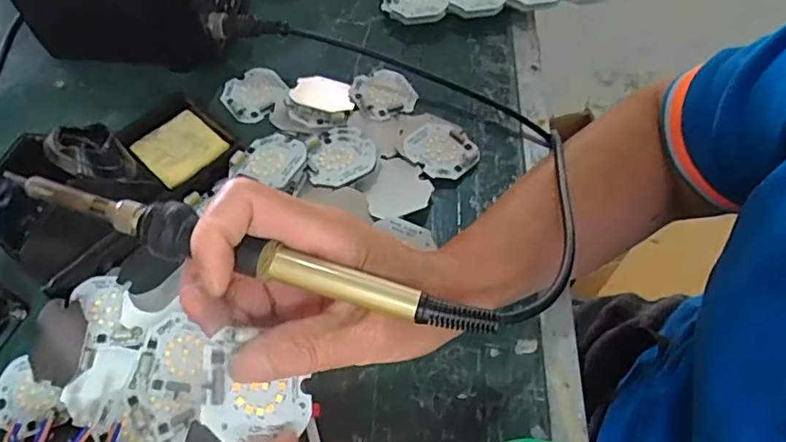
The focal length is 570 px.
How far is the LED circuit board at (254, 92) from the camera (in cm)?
43.5
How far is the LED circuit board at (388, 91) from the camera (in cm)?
43.2
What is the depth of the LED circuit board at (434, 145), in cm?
40.4
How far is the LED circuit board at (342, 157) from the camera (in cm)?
38.6
